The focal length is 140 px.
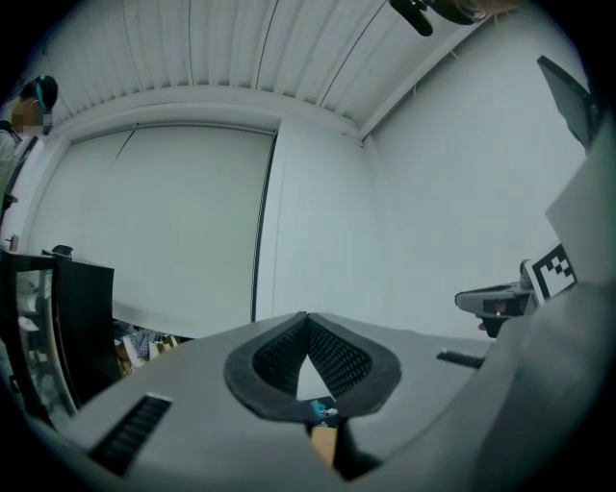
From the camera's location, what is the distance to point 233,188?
1165 mm

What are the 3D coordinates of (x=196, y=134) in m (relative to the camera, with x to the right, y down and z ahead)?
(-1.260, -1.231, 1.157)

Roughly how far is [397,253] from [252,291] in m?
1.17

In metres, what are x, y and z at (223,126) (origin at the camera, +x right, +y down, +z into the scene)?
(-0.940, -1.296, 1.210)

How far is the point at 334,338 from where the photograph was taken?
0.07 meters

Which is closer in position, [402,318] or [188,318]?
[188,318]

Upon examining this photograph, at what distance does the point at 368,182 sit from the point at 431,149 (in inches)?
29.84

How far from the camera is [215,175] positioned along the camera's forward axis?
3.715 ft

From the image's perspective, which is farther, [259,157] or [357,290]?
[259,157]

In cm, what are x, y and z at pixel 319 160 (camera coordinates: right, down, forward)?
(10.4, -83.3, 135.3)

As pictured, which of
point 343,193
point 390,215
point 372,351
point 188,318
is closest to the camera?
point 372,351

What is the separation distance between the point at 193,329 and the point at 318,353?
1191mm

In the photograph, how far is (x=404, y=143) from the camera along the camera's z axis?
1.02 m

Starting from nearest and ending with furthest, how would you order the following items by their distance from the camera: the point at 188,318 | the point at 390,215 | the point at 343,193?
the point at 188,318 → the point at 390,215 → the point at 343,193

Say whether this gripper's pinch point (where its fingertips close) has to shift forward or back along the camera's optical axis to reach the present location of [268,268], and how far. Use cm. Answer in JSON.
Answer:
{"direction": "forward", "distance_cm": 79.9}

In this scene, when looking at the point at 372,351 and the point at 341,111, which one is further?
the point at 341,111

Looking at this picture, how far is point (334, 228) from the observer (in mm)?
1178

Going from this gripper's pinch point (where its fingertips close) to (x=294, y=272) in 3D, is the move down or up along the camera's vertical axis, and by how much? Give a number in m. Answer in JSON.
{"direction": "down", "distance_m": 0.147}

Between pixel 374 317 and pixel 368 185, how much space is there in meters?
1.33

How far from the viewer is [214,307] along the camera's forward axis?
0.88m

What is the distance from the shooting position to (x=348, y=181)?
1406 millimetres

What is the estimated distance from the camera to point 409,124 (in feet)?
3.08

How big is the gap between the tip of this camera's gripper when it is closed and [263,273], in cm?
84.4

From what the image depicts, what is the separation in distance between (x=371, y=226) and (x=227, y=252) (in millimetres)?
1274

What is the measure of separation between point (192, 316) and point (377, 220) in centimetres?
173.6

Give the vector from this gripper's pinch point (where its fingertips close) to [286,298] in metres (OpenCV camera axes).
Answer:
(-0.153, 0.307, 0.788)

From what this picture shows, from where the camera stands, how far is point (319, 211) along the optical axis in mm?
1173
